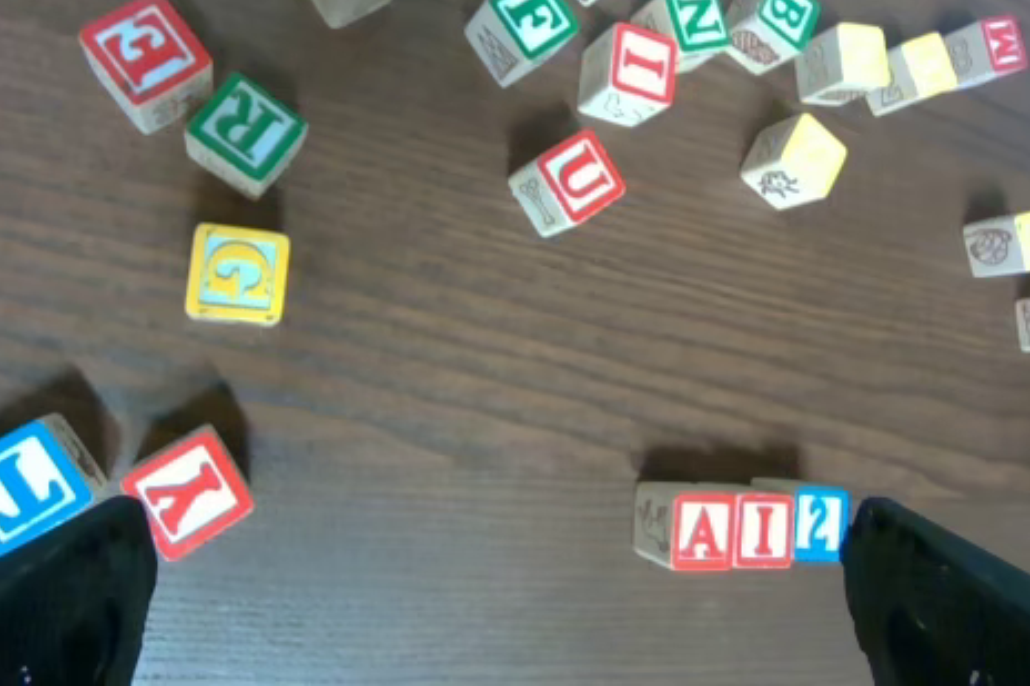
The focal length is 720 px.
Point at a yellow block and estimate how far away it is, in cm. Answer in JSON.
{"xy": [238, 265], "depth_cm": 23.6}
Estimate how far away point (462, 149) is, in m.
0.300
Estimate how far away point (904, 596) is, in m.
0.080
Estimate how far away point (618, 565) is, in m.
0.307
